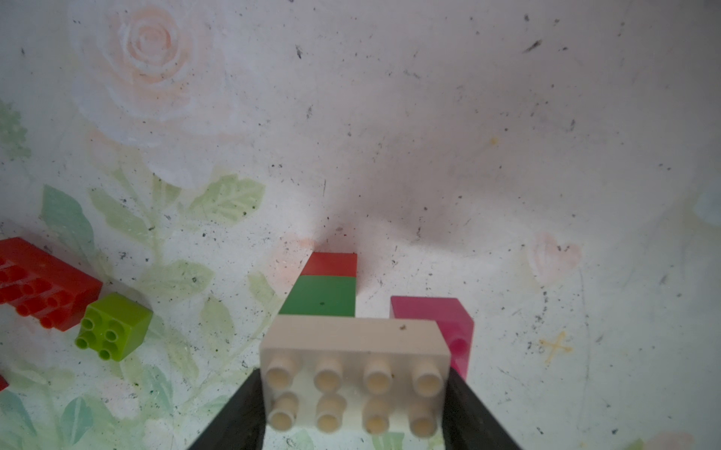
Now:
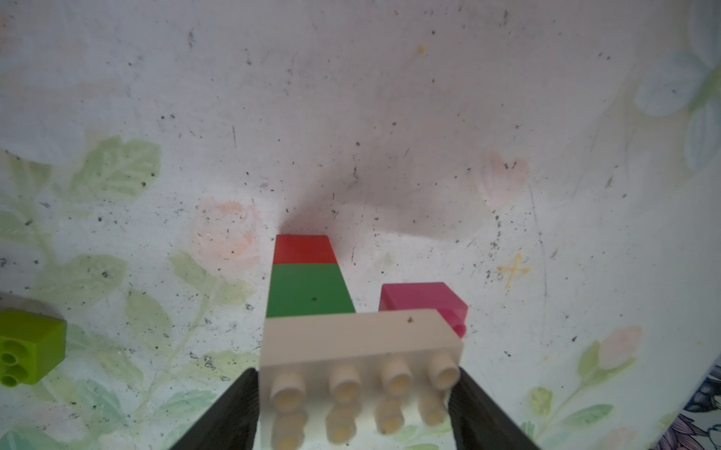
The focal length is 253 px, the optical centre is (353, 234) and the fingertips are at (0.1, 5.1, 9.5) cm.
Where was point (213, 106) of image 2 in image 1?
[313, 162]
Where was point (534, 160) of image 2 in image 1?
[587, 247]
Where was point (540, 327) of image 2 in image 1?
[578, 410]
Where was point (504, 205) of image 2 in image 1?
[553, 283]
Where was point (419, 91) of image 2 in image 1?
[486, 174]
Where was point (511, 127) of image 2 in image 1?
[567, 215]
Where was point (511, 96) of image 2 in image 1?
[572, 187]
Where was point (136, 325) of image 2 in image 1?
[205, 327]
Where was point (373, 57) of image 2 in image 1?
[451, 140]
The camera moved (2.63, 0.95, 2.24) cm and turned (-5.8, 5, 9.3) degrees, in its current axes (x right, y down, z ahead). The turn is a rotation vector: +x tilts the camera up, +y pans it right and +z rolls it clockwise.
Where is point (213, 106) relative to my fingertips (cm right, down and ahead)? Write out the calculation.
In image 1: (313, 162)
Lens distortion: small
Without the rotation = (313, 162) rotated by (5.8, -5, -9.3) degrees = (274, 141)
Shift in x = 274 - 213 = 61 px
Pixels from centre = 274 - 353 = -79 px
Depth = (focal length * move right - pixels from centre * move ahead) / shift = (253 * 2.63 - (-79) * 2.24) / 61 = (665.39 - (-176.96)) / 61 = 842.35 / 61 = 13.8 cm
Right of the camera ~ -7.7 cm
Down from the camera ~ -6.6 cm
Offset = (right, down, depth) - fingertips = (-7.7, -6.6, 13.8) - (0.1, 5.1, 9.5) = (-7.8, -11.7, 4.3) cm
If I closed now, would that point be between the fingertips? no
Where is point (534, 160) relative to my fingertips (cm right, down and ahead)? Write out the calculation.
In image 1: (587, 247)
Lens distortion: small, but non-square pixels can throw off triangulation
Depth by eye ~ 16.1 cm
Right of the camera ~ 11.6 cm
Down from the camera ~ -4.4 cm
Offset = (right, down, depth) - fingertips = (11.6, -4.4, 16.1) - (0.1, 5.1, 9.5) = (11.5, -9.5, 6.6) cm
If I closed now, would that point be between the fingertips? no
